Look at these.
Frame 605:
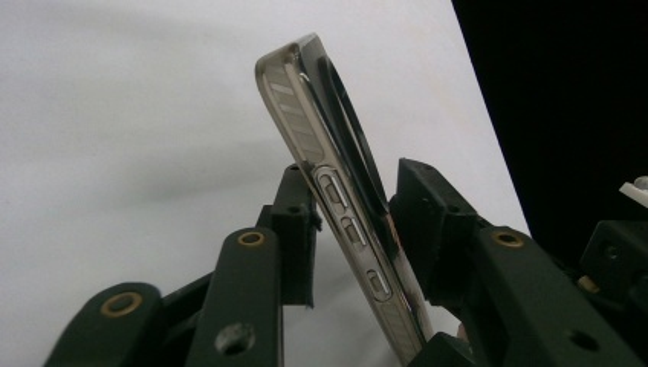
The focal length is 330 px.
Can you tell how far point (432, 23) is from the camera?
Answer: 0.416 meters
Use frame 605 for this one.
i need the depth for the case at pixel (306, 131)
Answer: 0.081 meters
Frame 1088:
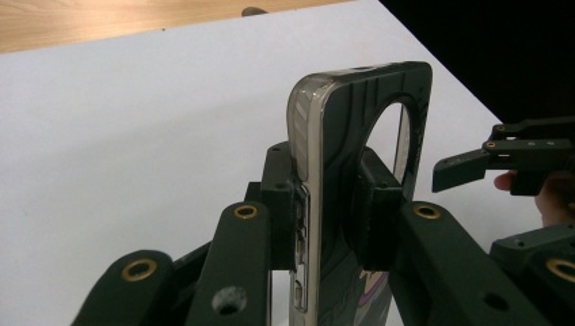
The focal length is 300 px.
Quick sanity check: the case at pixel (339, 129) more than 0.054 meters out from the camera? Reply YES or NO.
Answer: YES
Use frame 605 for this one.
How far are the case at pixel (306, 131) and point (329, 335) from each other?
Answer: 0.166 meters
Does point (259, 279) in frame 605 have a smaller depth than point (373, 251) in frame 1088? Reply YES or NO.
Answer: YES
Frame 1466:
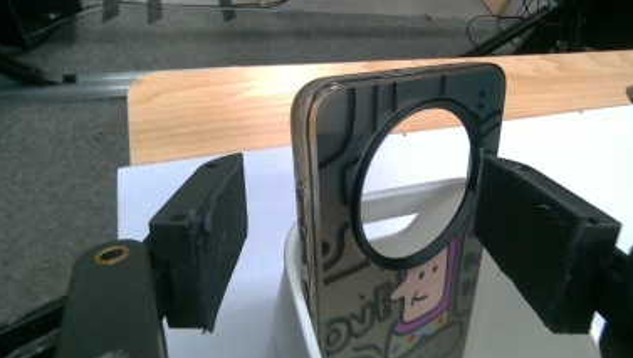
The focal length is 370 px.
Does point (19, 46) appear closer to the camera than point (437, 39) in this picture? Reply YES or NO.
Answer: YES
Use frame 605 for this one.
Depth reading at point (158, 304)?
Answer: 0.059 meters
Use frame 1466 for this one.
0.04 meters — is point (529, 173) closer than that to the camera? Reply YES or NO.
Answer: NO
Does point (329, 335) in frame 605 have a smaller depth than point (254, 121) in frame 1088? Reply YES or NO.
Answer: YES
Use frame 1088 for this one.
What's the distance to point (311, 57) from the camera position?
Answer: 0.396 meters
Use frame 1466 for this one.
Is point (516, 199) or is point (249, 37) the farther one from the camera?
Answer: point (249, 37)
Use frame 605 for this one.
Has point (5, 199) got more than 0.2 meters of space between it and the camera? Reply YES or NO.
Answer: NO
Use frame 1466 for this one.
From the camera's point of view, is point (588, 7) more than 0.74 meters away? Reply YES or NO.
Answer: YES
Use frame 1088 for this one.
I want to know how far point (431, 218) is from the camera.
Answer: 0.071 meters
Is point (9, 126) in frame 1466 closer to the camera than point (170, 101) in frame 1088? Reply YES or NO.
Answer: NO
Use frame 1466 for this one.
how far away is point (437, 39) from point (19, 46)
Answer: 1.491 meters
